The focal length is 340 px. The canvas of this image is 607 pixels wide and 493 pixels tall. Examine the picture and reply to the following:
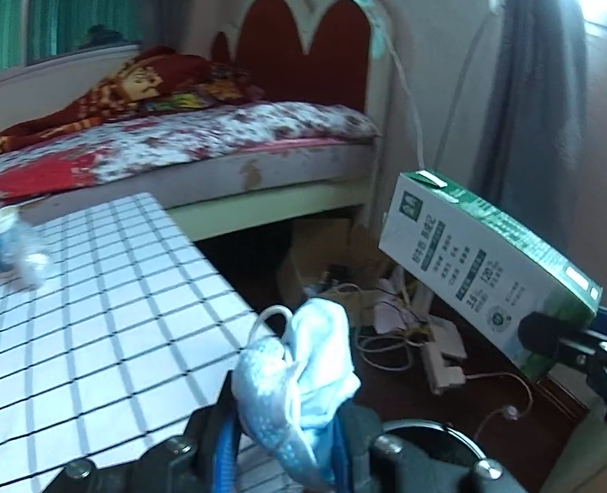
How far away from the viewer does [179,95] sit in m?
1.288

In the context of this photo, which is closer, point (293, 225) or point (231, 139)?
point (231, 139)

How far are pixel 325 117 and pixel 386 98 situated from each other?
241 millimetres

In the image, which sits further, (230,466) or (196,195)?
(196,195)

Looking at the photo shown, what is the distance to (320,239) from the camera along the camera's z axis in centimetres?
109.1

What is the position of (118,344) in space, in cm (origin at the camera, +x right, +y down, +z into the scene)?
(-15.9, 8.0, 24.8)

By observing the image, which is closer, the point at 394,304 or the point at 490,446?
the point at 490,446

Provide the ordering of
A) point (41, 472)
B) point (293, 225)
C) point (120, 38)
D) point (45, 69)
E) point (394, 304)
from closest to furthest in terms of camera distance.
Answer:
point (41, 472)
point (394, 304)
point (293, 225)
point (45, 69)
point (120, 38)

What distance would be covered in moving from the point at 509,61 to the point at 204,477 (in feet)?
2.552

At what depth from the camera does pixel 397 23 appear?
0.857m

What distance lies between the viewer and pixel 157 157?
0.648 m

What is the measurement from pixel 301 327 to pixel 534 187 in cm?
64.1

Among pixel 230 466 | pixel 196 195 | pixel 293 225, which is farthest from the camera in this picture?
pixel 293 225

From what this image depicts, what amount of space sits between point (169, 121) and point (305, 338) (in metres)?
1.041

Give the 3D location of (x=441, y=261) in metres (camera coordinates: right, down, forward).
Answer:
(0.080, 0.006, 0.183)

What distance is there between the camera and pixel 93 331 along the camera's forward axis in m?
0.261

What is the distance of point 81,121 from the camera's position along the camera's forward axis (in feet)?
3.721

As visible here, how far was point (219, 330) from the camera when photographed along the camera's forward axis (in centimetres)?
27.1

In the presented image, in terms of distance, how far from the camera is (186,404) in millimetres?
203

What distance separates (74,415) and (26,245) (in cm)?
24.9

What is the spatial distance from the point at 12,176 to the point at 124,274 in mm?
487

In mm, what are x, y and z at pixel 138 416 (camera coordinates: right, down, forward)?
(-113, 114, 188)

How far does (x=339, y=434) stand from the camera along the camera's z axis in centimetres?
8.1
